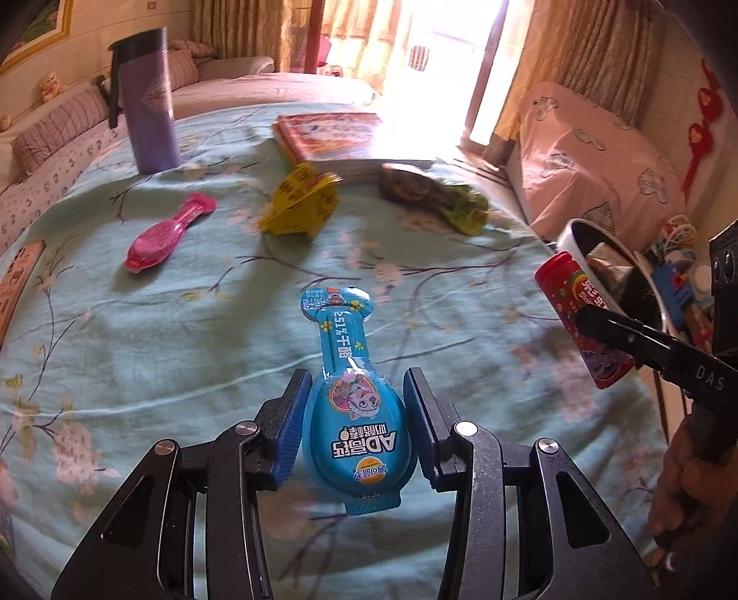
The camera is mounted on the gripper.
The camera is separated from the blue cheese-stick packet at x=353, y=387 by 10.4 cm.
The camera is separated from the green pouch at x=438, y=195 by 25.9 cm.
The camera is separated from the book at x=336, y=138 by 29.8 cm.
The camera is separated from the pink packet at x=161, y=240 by 18.7 cm.
